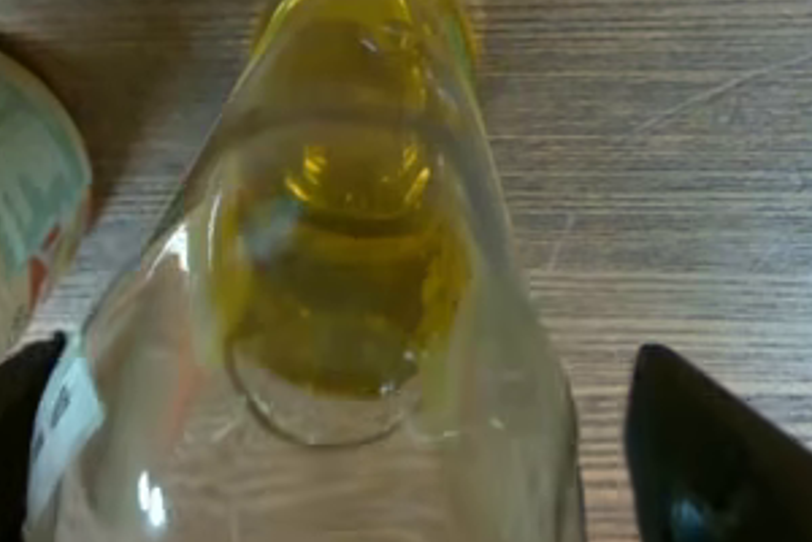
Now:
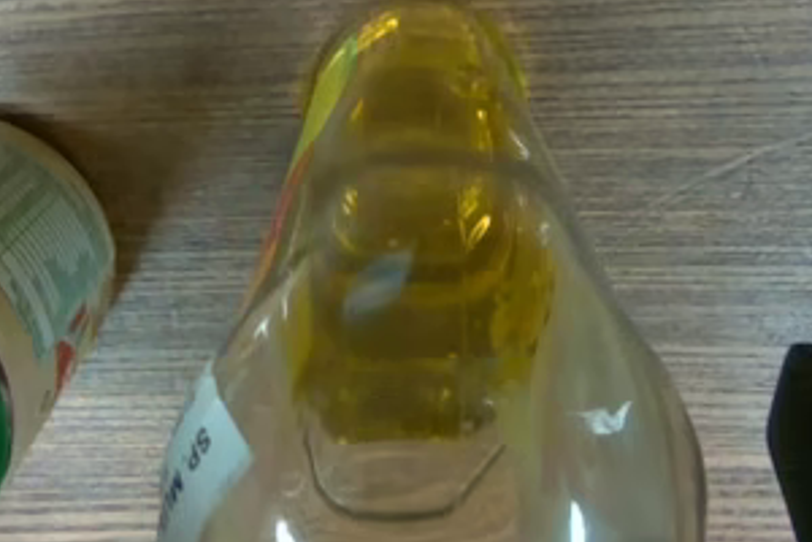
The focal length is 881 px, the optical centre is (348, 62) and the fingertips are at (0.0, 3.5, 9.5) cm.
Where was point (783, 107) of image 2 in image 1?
[773, 29]
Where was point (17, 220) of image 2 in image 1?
out of view
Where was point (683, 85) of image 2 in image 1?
[672, 6]
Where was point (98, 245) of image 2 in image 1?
[74, 166]
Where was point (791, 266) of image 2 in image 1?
[778, 192]
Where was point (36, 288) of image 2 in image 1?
[6, 202]
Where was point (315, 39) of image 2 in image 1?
out of view
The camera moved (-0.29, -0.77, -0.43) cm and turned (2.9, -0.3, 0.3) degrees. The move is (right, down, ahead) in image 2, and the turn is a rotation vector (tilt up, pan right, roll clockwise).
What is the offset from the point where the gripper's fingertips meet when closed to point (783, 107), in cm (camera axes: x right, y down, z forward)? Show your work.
In image 1: (773, 29)
Lens distortion: small
Corrected for the turn = (773, 29) rotated by (-2.9, 0.3, -0.3) degrees = (778, 71)
Disparity in y = 71 - 107 = -36 px
Pixels from centre = 71 - 62 = 9 px
Depth = (focal length · move down - pixels from centre · move ahead) / disparity = (881 · (-0.77) - 9 · (-0.43)) / (-36) = (-678.37 - (-3.87)) / (-36) = -674.5 / (-36) = 18.7 cm
Right of the camera = (x - centre x) · depth / focal length = (783 - 348) · 18.7 / 881 = 9.2 cm
Down from the camera = (y - centre y) · depth / focal length = (107 - 62) · 18.7 / 881 = 1.0 cm
Offset = (right, down, depth) - fingertips = (9.2, 1.0, 18.7) - (0.0, 3.5, 9.5) = (9.2, -2.5, 9.2) cm
Between the fingers? no
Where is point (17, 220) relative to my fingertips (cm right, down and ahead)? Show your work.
In image 1: out of view, so can't triangulate
Depth by eye ≈ 16.3 cm
Right of the camera = (x - centre x) · depth / focal length = (17 - 348) · 16.3 / 881 = -6.1 cm
Down from the camera = (y - centre y) · depth / focal length = (220 - 62) · 16.3 / 881 = 2.9 cm
Offset = (right, down, depth) - fingertips = (-6.1, 2.9, 16.3) - (0.0, 3.5, 9.5) = (-6.1, -0.6, 6.8) cm
Between the fingers? no
